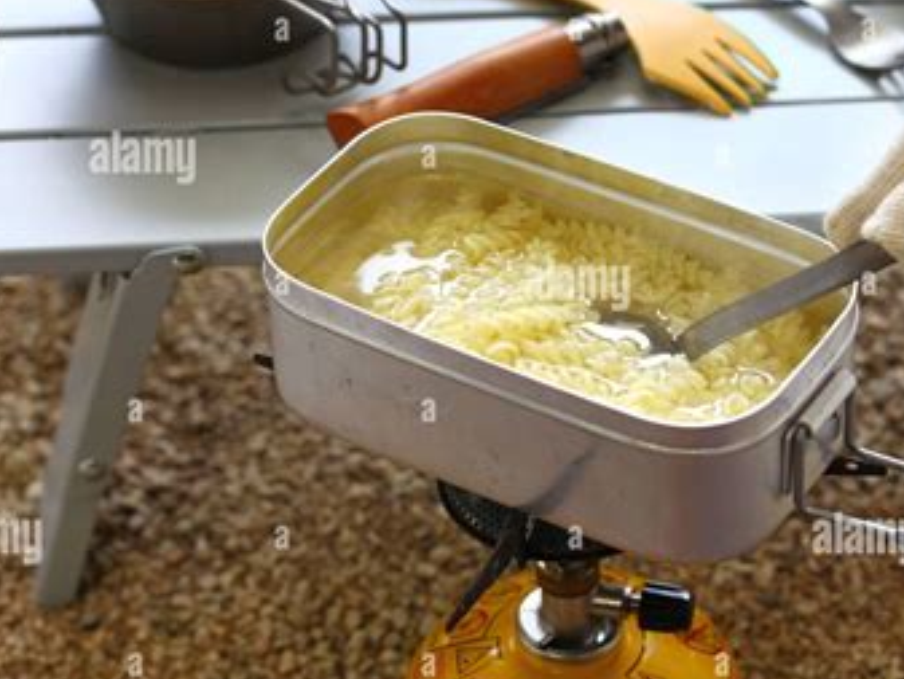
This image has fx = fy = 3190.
How much does the aluminum mess tin seen at (537, 414) measure along its longest side, in centimeters? Format: JSON Answer: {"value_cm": 15.5}
How far is it from the aluminum mess tin seen at (537, 414) over to the table leg seen at (100, 409), in centimeters? Format: JSON Answer: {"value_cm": 28.2}
Do you know how wide the aluminum mess tin seen at (537, 414) is, in centimeters? Format: JSON Answer: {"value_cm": 9.1}
open gripper how much for the knife with wooden handle seen at (497, 76), in centimeters? Format: JSON Answer: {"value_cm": 2.1}
What would you say the width of the table leg seen at (100, 409) is, in centimeters? Format: JSON Answer: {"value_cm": 2.1}
